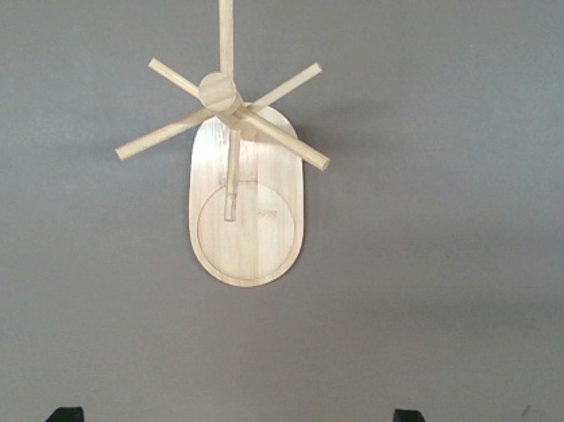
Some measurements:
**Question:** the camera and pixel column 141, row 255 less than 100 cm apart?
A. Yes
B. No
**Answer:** A. Yes

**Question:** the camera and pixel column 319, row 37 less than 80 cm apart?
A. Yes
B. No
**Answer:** A. Yes

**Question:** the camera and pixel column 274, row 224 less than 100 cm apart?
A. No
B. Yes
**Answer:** B. Yes

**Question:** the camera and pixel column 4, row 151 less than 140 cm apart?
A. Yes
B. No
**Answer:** A. Yes

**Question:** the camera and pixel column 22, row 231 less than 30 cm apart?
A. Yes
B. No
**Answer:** B. No

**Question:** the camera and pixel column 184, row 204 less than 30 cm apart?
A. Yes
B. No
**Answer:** B. No

